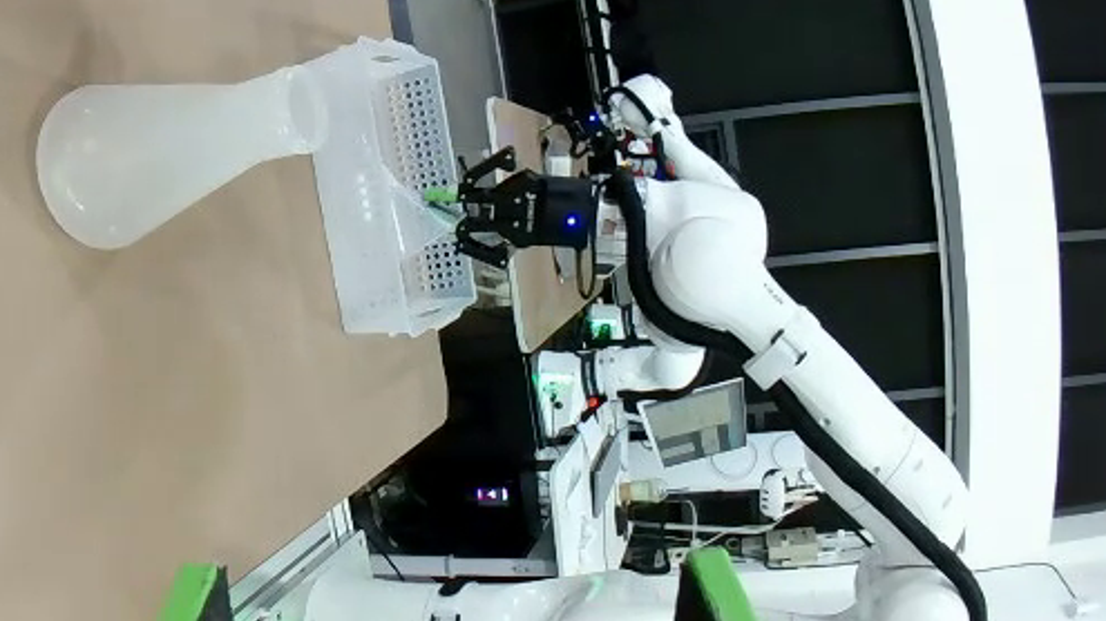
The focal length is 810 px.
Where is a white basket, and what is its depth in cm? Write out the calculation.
Location: (378, 295)
Edges: (364, 38), (411, 334)
Span in the image = √((411 − 364)² + (334 − 38)²) = 300 px
Real span ≈ 28.3 cm
Distance from the camera = focal length × real span ÷ span in the image = 810 × 28.3 ÷ 300 = 76.4 cm
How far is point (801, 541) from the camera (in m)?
4.594
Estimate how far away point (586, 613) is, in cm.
76.1
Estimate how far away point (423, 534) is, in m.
2.601
